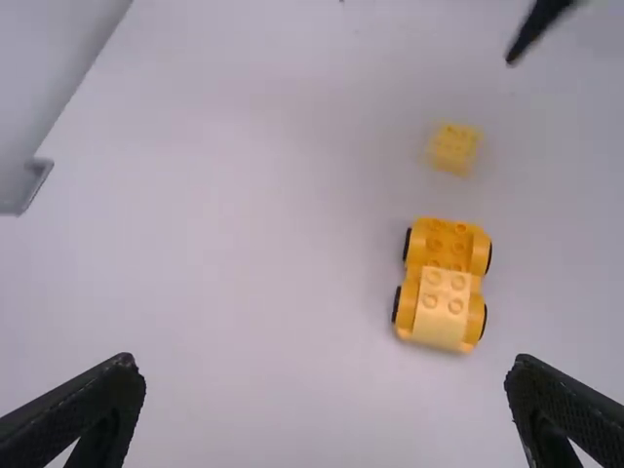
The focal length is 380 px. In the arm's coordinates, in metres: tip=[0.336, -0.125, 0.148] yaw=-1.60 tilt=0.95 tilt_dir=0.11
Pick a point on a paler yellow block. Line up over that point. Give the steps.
Paler yellow block: pixel (443, 304)
Where the gripper would land: (375, 413)
Offset right in the image ≈ 0.049 m
Offset up in the image ≈ 0.060 m
Image right, in the arm's axes = (cos(yaw), sin(yaw)) = (cos(-1.60), sin(-1.60)) = (-0.029, -1.000)
Image up, in the arm's axes = (-sin(yaw), cos(yaw)) = (1.000, -0.029)
Move = offset right × image right + offset up × image up = 0.049 × (-0.029, -1.000) + 0.060 × (1.000, -0.029) = (0.059, -0.051) m
Target = tip + move = (0.336, -0.125) + (0.059, -0.051) = (0.395, -0.176) m
Distance to move = √(0.059² + (-0.051)²) = 0.078 m
Already lined up (within 0.02 m)? 0.078 ≥ 0.02, so no
